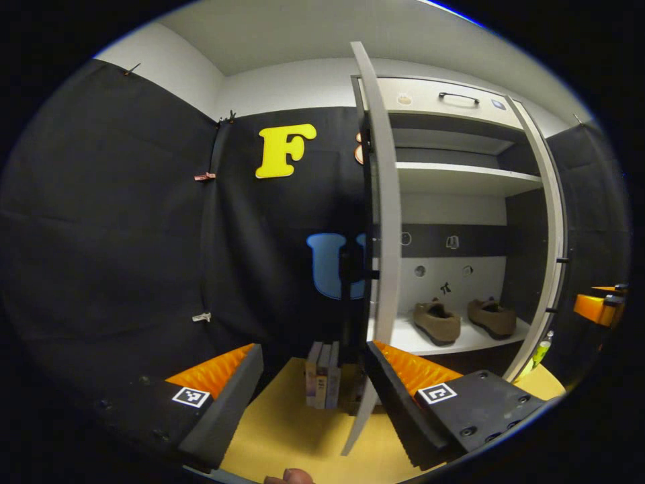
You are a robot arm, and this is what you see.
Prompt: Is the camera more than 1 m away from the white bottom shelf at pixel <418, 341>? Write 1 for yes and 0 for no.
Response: 0

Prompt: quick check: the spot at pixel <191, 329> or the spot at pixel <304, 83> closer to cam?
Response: the spot at pixel <191, 329>

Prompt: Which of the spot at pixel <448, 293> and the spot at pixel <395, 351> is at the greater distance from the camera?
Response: the spot at pixel <448, 293>

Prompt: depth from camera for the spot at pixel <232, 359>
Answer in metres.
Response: 0.106 m

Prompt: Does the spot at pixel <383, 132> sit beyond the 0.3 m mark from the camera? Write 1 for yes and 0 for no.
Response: 0

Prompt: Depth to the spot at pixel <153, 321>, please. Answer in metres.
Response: 0.548 m

